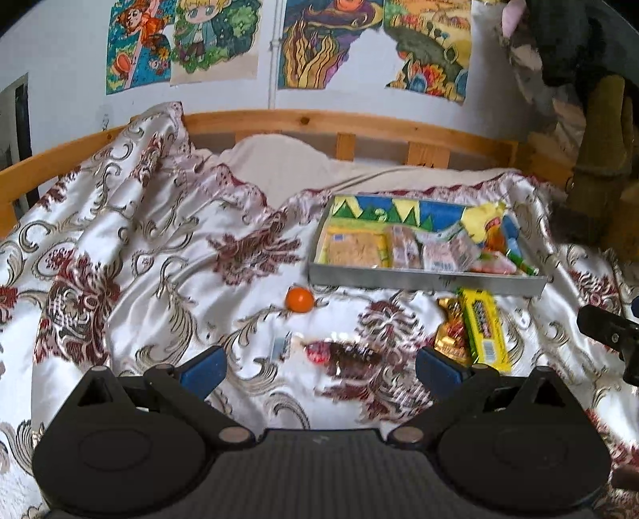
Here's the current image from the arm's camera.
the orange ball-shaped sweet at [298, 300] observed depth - 34.2 cm.
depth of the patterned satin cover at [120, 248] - 32.1 cm.
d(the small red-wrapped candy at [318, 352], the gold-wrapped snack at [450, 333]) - 15.4 cm.
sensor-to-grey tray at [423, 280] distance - 36.9 cm.
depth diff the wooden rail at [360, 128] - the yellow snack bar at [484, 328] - 36.9 cm.
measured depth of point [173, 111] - 55.9 cm.
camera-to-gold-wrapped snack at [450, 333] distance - 31.5 cm.
